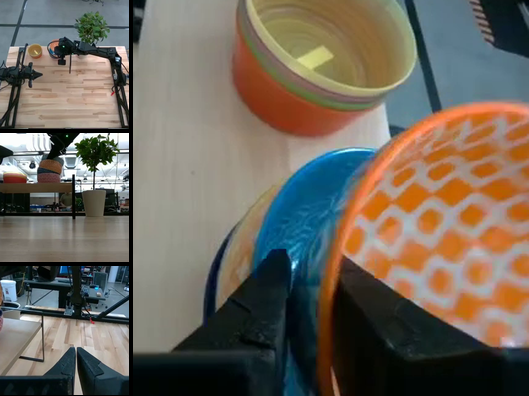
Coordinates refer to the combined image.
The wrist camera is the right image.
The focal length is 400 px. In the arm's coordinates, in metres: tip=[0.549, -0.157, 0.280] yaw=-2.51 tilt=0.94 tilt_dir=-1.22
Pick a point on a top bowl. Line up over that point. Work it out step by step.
Top bowl: pixel (498, 229)
Where the gripper would land: (313, 271)
Gap right in the picture ≈ 0.077 m
Gap up in the picture ≈ 0.027 m
Picture right, in the arm's axes = (cos(yaw), sin(yaw)) = (cos(-2.51), sin(-2.51)) = (-0.807, -0.590)
Picture up, in the arm's axes = (-sin(yaw), cos(yaw)) = (0.590, -0.807)
Move = gap right * picture right + gap up * picture up = 0.077 * (-0.807, -0.590) + 0.027 * (0.590, -0.807) = (-0.046, -0.067) m
New position = tip + move = (0.549, -0.157) + (-0.046, -0.067) = (0.503, -0.224) m
Length of the move = sqrt((-0.046)^2 + (-0.067)^2) = 0.081 m
Already lined up (within 0.02 m)? 0.081 >= 0.02, so no
